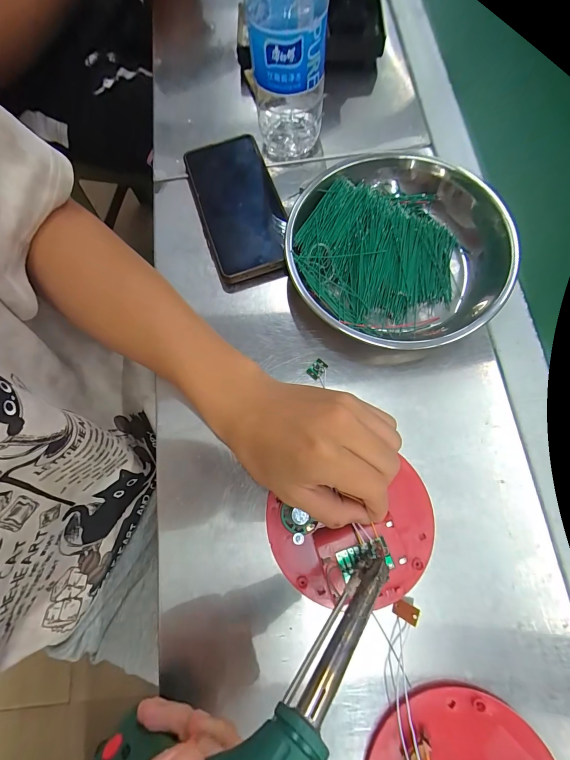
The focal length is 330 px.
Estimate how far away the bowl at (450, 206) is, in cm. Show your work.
Endpoints: (284, 252), (520, 252)
Real span ≈ 20.8 cm
Apparent span = 520 − 284 = 236 px
Depth = focal length × real span / apparent span = 330 × 20.8 / 236 = 29.1 cm
